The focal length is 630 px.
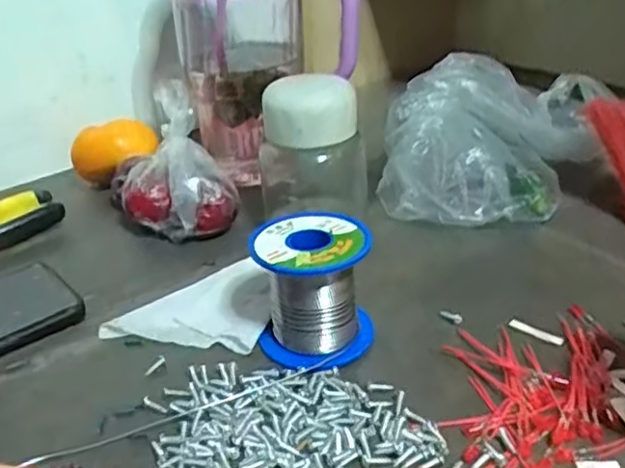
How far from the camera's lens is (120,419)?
311mm

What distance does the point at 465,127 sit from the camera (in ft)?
1.645

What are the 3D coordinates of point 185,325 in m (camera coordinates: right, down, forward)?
(-0.075, 0.055, 0.373)

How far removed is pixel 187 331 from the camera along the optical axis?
14.50 inches

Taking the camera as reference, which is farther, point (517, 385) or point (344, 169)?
point (344, 169)

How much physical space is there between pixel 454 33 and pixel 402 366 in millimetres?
727

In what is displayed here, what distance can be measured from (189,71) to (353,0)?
145 millimetres

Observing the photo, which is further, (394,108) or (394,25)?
(394,25)

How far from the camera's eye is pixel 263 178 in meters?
0.483

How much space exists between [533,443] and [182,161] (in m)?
0.306

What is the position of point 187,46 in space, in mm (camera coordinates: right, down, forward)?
(-103, -154, 516)

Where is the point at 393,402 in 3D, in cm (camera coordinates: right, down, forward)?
(4.0, 8.3, 31.6)

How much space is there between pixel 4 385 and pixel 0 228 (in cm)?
15.4

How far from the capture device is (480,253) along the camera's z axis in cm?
42.3

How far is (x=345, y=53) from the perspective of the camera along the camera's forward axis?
49.7 cm

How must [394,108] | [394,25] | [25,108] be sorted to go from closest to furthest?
[394,108] → [25,108] → [394,25]

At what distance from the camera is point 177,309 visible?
0.386 m

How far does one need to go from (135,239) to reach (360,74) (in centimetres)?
41.9

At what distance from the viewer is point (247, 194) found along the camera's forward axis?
1.771 feet

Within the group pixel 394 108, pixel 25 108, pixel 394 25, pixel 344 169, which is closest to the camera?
pixel 344 169

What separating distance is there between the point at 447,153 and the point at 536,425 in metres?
0.244

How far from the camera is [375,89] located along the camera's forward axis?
83.0 cm

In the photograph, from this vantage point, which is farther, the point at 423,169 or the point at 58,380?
the point at 423,169
